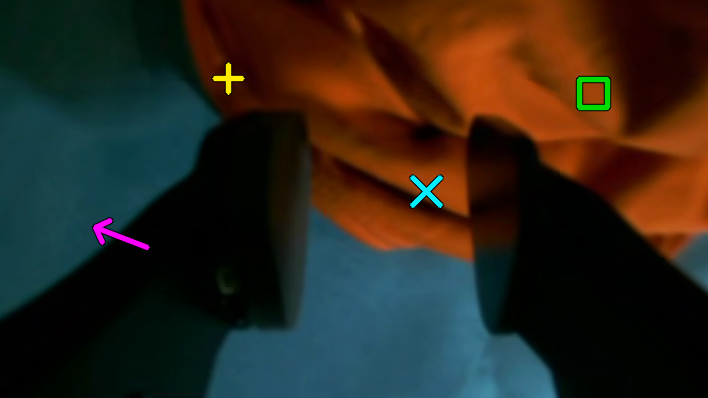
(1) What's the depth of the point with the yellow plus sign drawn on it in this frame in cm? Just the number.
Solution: 12.2
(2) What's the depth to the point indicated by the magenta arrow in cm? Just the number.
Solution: 12.6
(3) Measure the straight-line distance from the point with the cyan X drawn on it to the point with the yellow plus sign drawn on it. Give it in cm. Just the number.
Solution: 5.8
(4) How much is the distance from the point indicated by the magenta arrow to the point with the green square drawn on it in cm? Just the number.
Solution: 12.7
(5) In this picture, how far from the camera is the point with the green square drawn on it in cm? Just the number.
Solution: 12.4
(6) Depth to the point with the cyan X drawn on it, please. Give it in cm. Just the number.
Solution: 13.6
